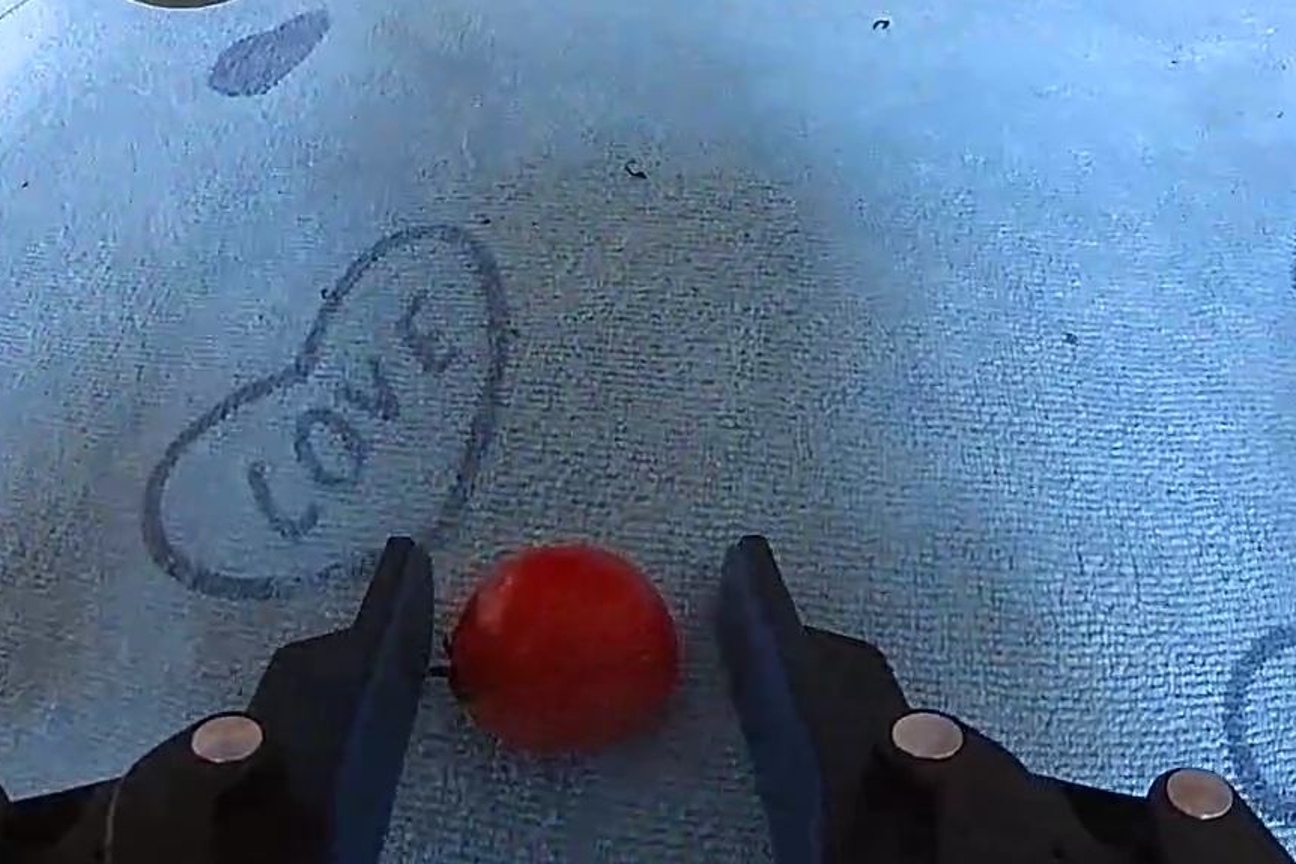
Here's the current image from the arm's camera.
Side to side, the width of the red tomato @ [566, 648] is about 2.8 centimeters.
